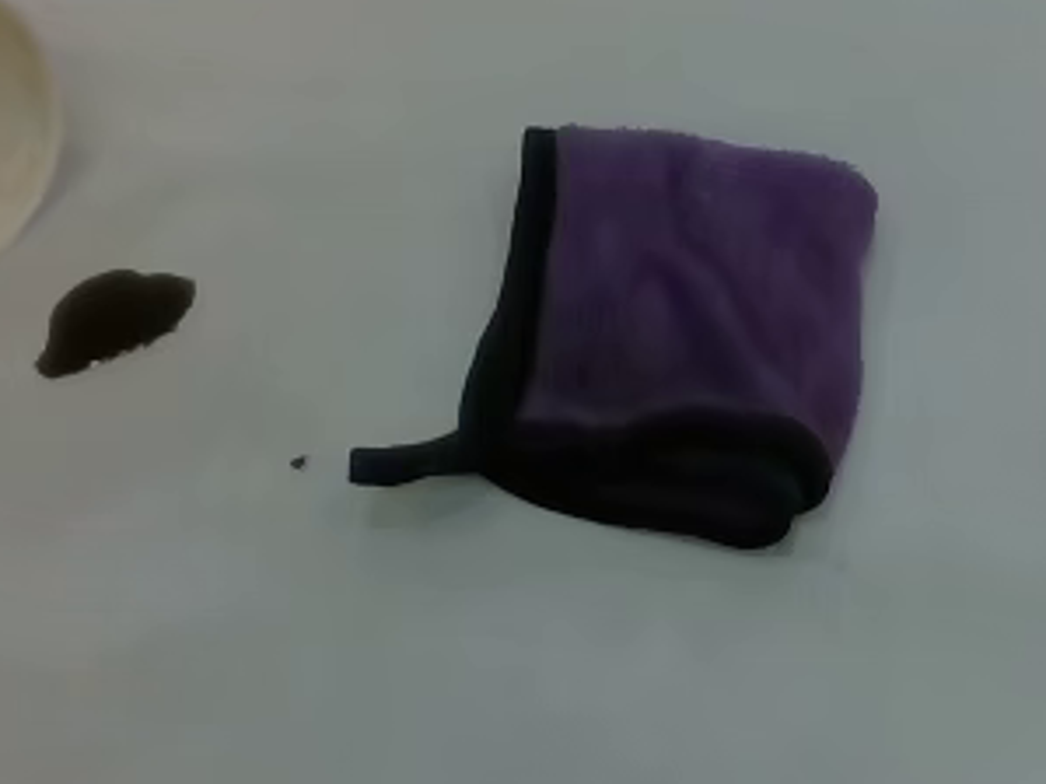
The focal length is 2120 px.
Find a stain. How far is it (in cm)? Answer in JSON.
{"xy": [120, 309], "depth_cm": 61.3}
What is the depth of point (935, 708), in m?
0.540
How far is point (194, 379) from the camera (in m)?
0.600
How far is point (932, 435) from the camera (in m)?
0.584
